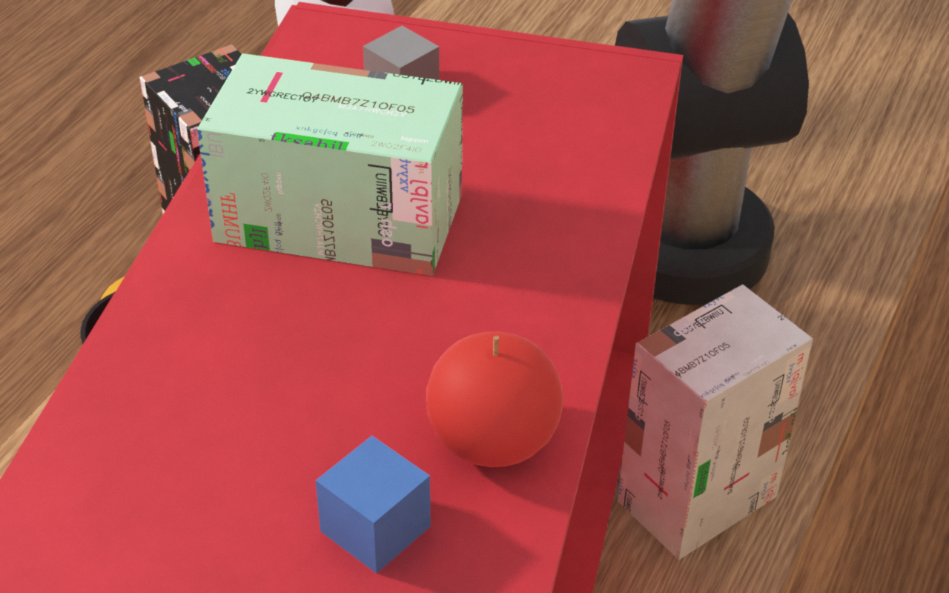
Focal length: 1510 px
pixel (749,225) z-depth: 117 centimetres
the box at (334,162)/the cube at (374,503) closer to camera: the cube
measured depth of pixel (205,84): 104 centimetres
